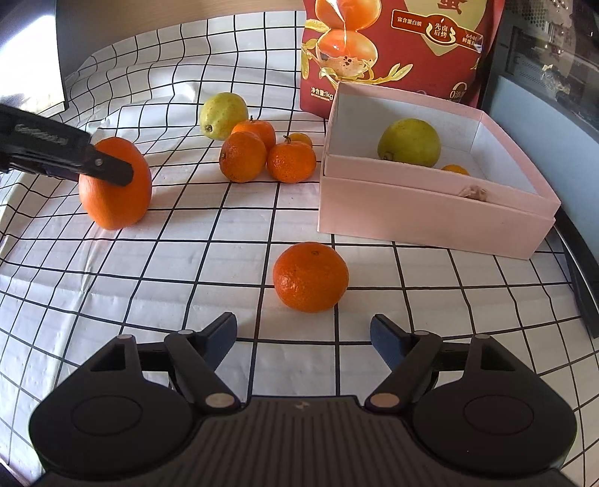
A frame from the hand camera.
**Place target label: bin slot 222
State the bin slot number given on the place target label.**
222

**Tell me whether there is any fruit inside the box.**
Yes

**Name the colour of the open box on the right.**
Pink

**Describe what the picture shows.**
A robot's gripper is open over a checked cloth with several orange fruits, a yellow-green fruit and an open box holding more fruit, while another black gripper at the left is by a large orange fruit.

**Looking at this photo, what's the depth of the mandarin at [310, 277]? Use cm. Answer in JSON.**
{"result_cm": 14.4}

